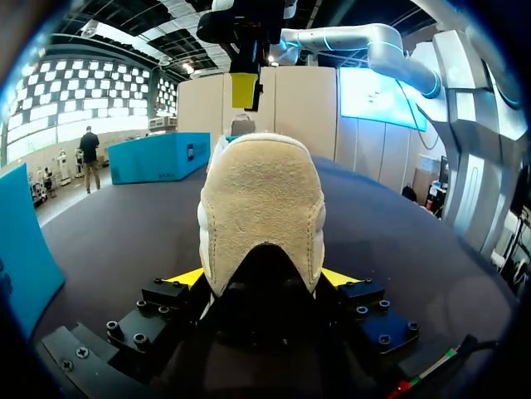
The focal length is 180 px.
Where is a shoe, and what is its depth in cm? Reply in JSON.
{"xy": [262, 197], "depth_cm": 8.5}
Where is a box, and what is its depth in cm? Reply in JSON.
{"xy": [167, 157], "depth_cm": 43.1}
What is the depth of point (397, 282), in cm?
12.8
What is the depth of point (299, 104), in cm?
196.2
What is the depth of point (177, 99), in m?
2.244
